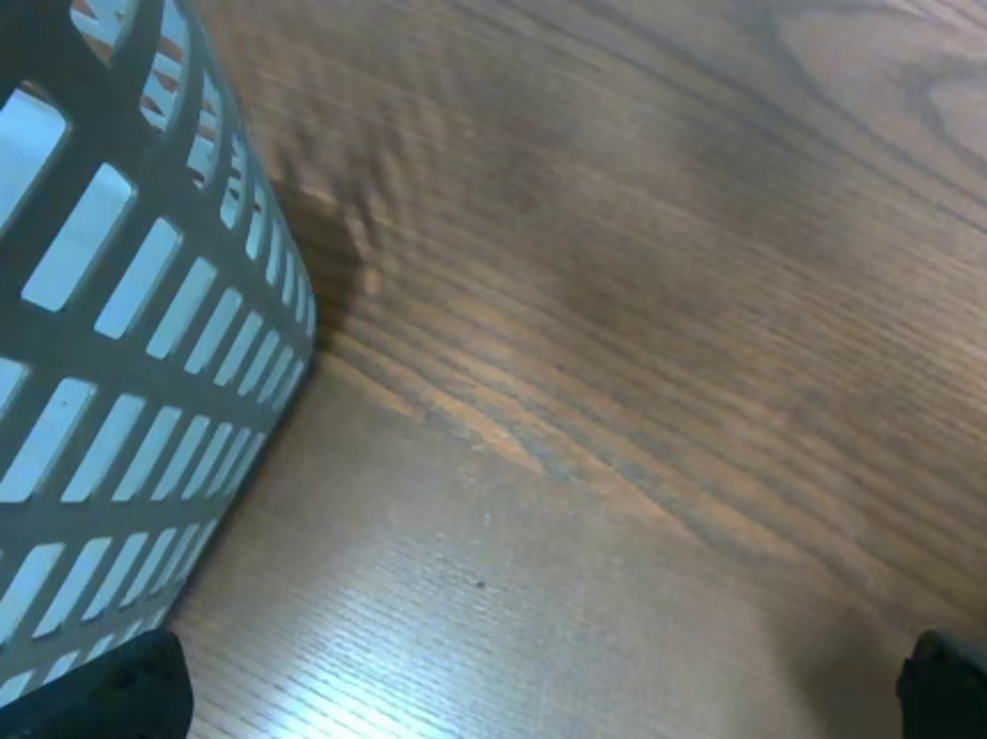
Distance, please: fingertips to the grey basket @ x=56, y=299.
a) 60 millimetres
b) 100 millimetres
b) 100 millimetres
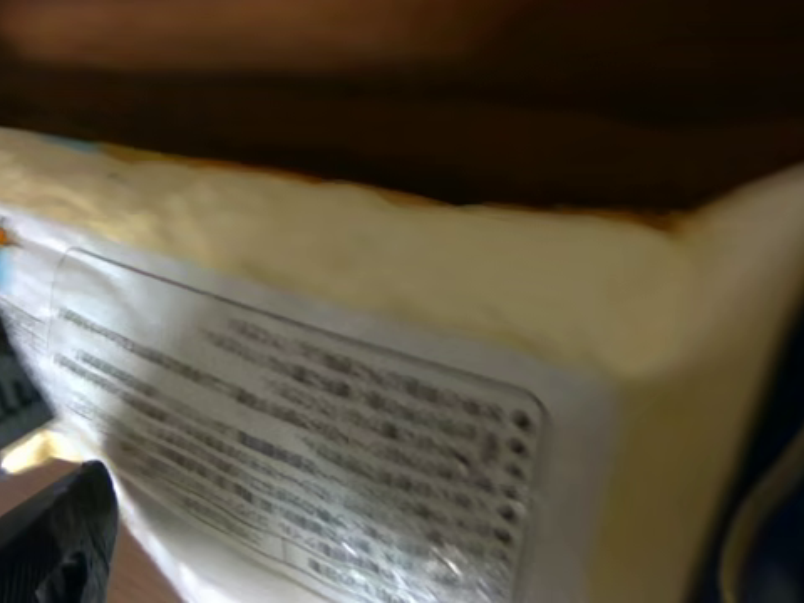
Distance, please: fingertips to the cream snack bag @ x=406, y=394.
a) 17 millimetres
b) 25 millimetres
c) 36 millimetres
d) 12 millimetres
c) 36 millimetres
